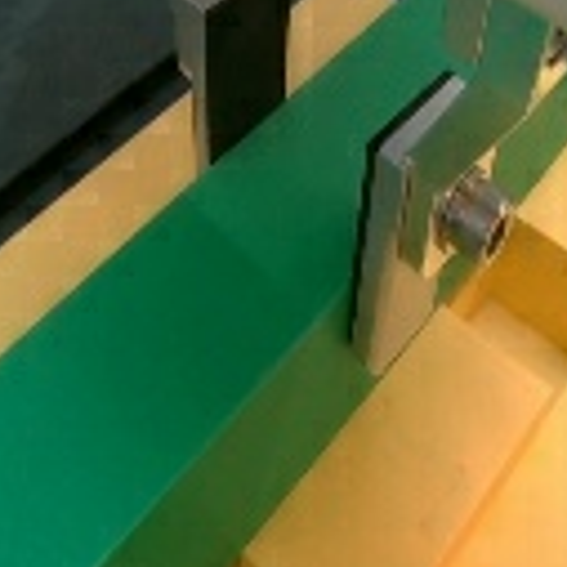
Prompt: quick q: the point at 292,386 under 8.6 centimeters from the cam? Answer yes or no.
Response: no

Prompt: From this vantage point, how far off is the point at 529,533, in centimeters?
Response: 15.1

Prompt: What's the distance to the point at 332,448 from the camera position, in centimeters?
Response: 15.3

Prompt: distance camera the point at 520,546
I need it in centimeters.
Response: 15.0

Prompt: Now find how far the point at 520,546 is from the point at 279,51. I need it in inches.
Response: 3.7

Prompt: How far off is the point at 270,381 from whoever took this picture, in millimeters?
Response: 117

